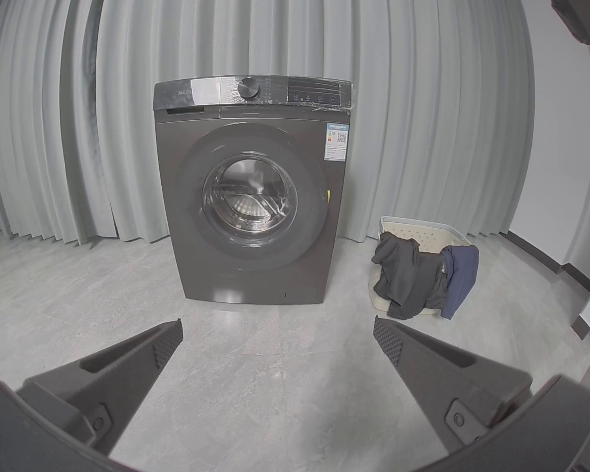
As for point x=271, y=329 and point x=243, y=83, the farther away is point x=271, y=329.
The depth of point x=268, y=105 is 485 millimeters.
Of point x=272, y=250 and point x=442, y=161, the more remote from the camera is point x=442, y=161.
In this image, the depth of point x=329, y=172 is roughly 598 millimeters.
The image puts point x=385, y=141 at a depth of 1144 millimeters.
From point x=442, y=161 to point x=243, y=83 it is 1375 millimeters.
A string stretched from point x=268, y=105 to point x=385, y=141 would measure 940 millimeters.
The real-world distance between point x=329, y=172 and point x=271, y=329 is approximately 596 millimeters.
